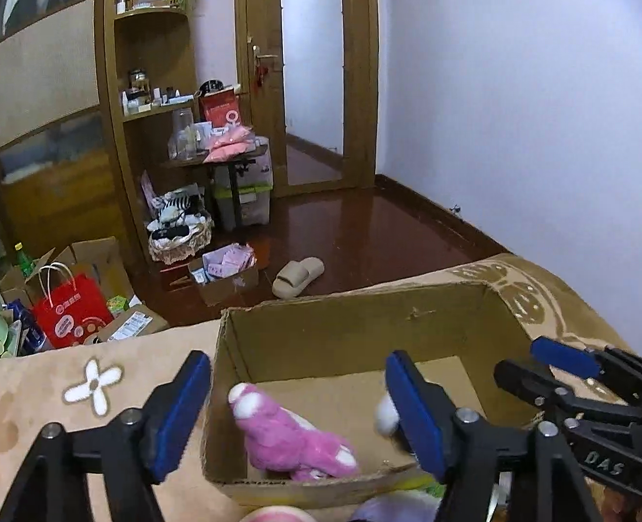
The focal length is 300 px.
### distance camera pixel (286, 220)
It's about 1685 millimeters away.

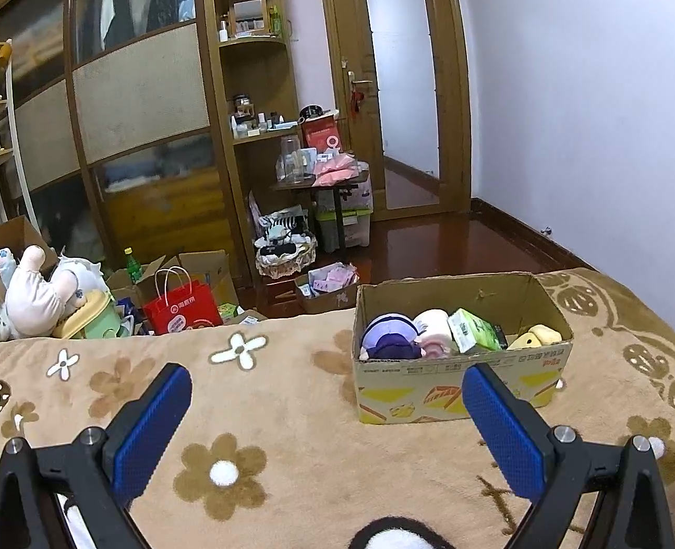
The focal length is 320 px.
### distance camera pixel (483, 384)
It's about 92 millimeters away.

